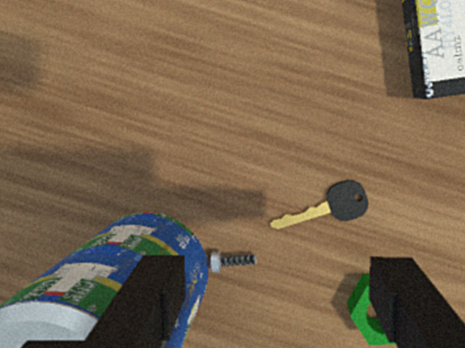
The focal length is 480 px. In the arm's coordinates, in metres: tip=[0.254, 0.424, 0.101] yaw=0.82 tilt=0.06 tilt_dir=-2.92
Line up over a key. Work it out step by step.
Key: at (334, 204)
Spot straight below the gripper: (282, 206)
Error right in the image ≈ 0.029 m
Error up in the image ≈ 0.003 m
Image right, in the arm's axes = (cos(yaw), sin(yaw)) = (cos(0.82), sin(0.82)) = (0.682, 0.731)
Image up, in the arm's axes = (-sin(yaw), cos(yaw)) = (-0.731, 0.682)
Move = error right · image right + error up · image up = 0.029 · (0.682, 0.731) + 0.003 · (-0.731, 0.682) = (0.018, 0.023) m
New position = tip + move = (0.254, 0.424) + (0.018, 0.023) = (0.272, 0.447) m
Length of the move = √(0.018² + 0.023²) = 0.029 m
Lined up already (within 0.02 m)? 0.029 ≥ 0.02, so no
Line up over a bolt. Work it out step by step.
Bolt: at (229, 261)
Spot straight below the gripper: (282, 206)
Error right in the image ≈ -0.027 m
Error up in the image ≈ -0.028 m
Image right, in the arm's axes = (cos(yaw), sin(yaw)) = (cos(0.82), sin(0.82)) = (0.682, 0.731)
Image up, in the arm's axes = (-sin(yaw), cos(yaw)) = (-0.731, 0.682)
Move = error right · image right + error up · image up = -0.027 · (0.682, 0.731) + (-0.028) · (-0.731, 0.682) = (0.002, -0.039) m
New position = tip + move = (0.254, 0.424) + (0.002, -0.039) = (0.256, 0.385) m
Length of the move = √(0.002² + (-0.039)²) = 0.039 m
Lined up already (within 0.02 m)? 0.039 ≥ 0.02, so no
